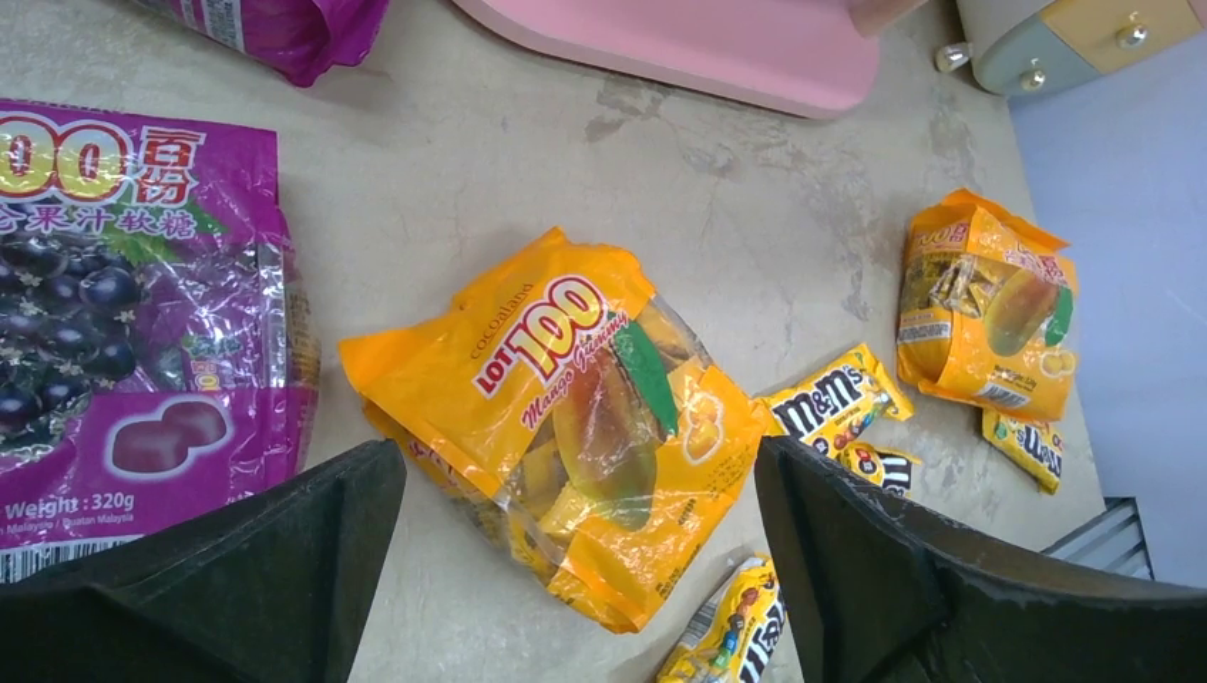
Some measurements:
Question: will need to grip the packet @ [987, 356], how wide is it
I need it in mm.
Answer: 126 millimeters.

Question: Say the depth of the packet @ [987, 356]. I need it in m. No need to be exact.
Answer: 0.45 meters.

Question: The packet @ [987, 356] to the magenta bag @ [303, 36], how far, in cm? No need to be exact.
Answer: 47 centimeters.

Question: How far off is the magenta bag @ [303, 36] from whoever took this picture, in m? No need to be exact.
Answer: 0.25 meters.

